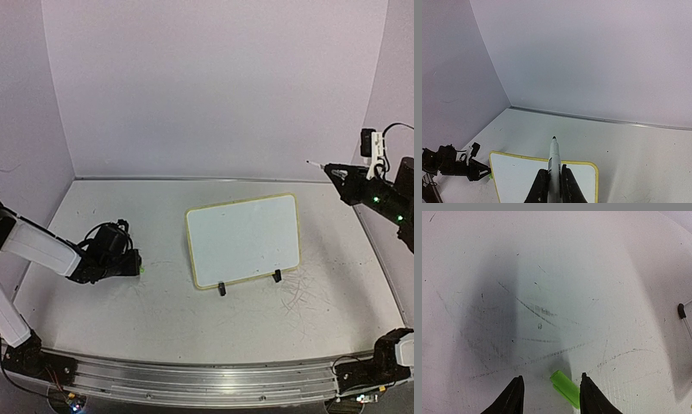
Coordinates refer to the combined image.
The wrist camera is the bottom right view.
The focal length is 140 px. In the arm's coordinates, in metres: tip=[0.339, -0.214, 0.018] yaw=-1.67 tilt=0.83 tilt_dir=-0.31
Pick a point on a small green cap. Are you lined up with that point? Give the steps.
Small green cap: pixel (565, 388)
Where the gripper would land, going straight down: (548, 379)
Offset right in the image ~ 0.013 m
Offset up in the image ~ -0.008 m
Image right, in the arm's axes = (cos(yaw), sin(yaw)) = (cos(-1.67), sin(-1.67)) = (-0.099, -0.995)
Image up, in the arm's axes = (-sin(yaw), cos(yaw)) = (0.995, -0.099)
Move = offset right * image right + offset up * image up = 0.013 * (-0.099, -0.995) + (-0.008) * (0.995, -0.099) = (-0.009, -0.012) m
Target = tip + move = (0.339, -0.214) + (-0.009, -0.012) = (0.330, -0.226) m
Length of the move = sqrt((-0.009)**2 + (-0.012)**2) = 0.015 m
Lined up (within 0.02 m)? 0.015 < 0.02, so yes
